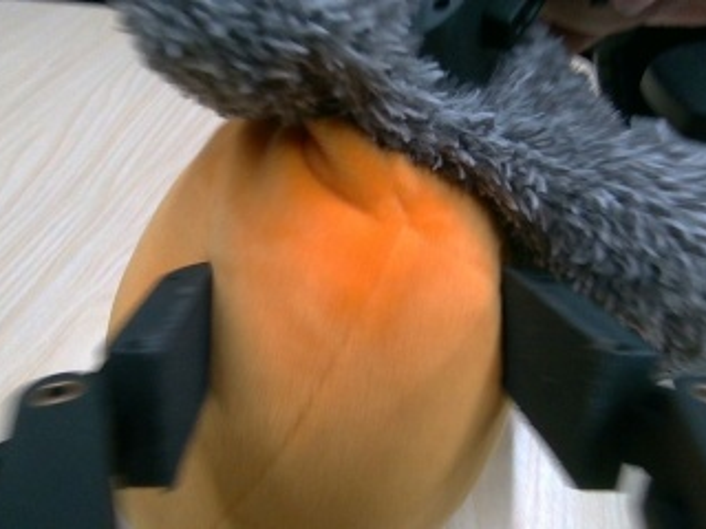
farther target (the spot at [696, 325], the spot at [157, 318]) = The spot at [696, 325]
deeper of the orange plush ball at [329, 353] and the spot at [590, 505] = The spot at [590, 505]
Euclidean distance the grey fuzzy cloth at [526, 142] to the orange plush ball at [329, 353] = 0.057 m
spatial distance the spot at [696, 325] to the spot at [179, 76] = 0.112 m
nearer to lens (the spot at [89, 232] / the spot at [179, 76]) = The spot at [179, 76]
measured depth of the grey fuzzy cloth at [526, 142] = 0.096 m
distance camera to the spot at [517, 267] = 0.091 m
camera-to-spot at [323, 424] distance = 0.077 m
